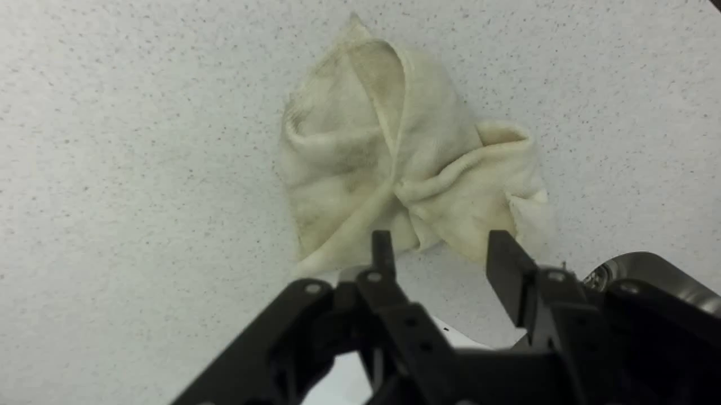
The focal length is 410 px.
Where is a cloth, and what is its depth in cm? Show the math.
Position in the image: (417, 163)
Edge pixels: (280, 149), (528, 132)
Apparent span = √((528 − 280)² + (149 − 132)²) = 249 px
Real span ≈ 16.7 cm
Depth = focal length × real span ÷ apparent span = 410 × 16.7 ÷ 249 = 27.5 cm
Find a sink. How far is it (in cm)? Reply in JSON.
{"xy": [653, 270], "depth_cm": 37.4}
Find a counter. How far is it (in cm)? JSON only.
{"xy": [141, 197], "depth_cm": 29.7}
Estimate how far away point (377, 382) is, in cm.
10.9
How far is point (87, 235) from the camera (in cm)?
30.7
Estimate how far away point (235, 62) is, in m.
0.260
